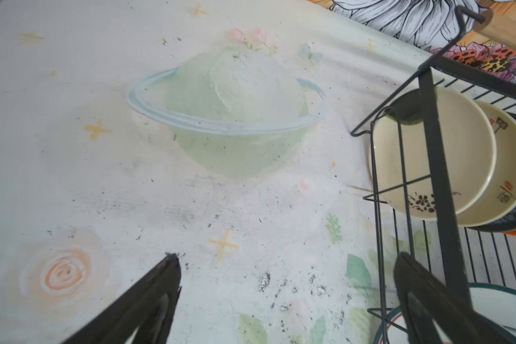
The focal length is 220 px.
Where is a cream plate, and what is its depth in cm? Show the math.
Pixel: (510, 181)
Opposite edges: (490, 221), (508, 114)
Apparent span = sqrt((508 - 490)^2 + (221 - 114)^2) = 109 px
Real span ≈ 11.1 cm
Depth = focal length * real span / apparent span = 220 * 11.1 / 109 = 22.4 cm
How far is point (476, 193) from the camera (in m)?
0.211
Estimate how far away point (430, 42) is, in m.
0.495
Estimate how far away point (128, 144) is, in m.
0.249
